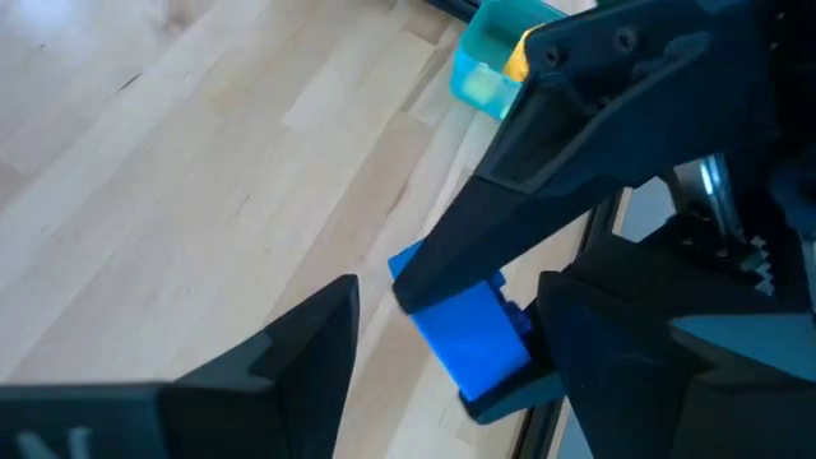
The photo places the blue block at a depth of 9.7 centimetres.
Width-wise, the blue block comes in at 2.3 centimetres.
